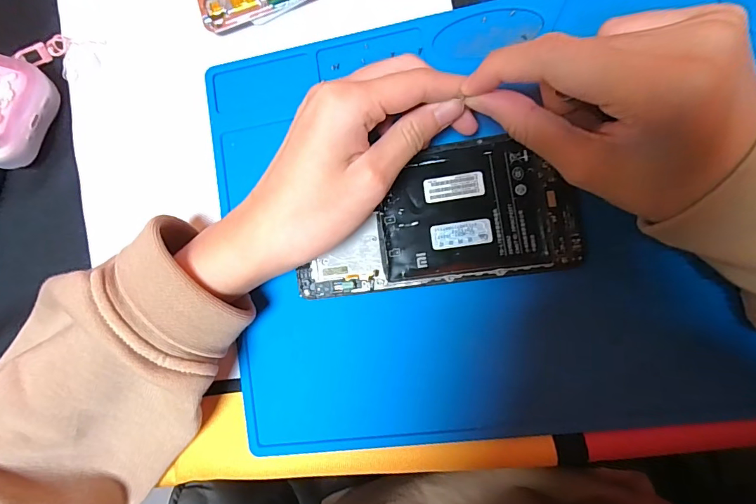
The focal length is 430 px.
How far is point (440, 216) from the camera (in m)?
0.23
